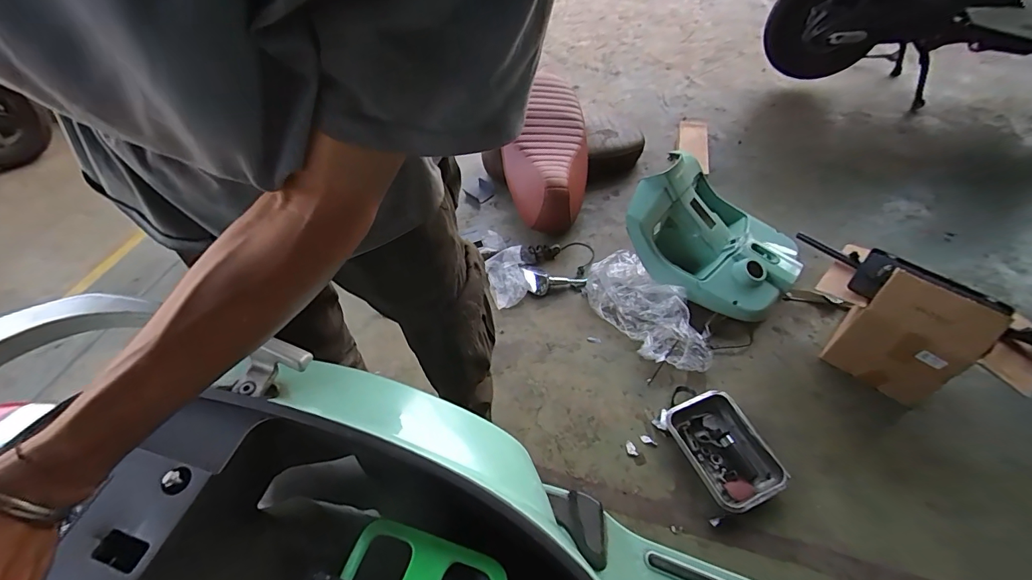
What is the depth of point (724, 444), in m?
1.040
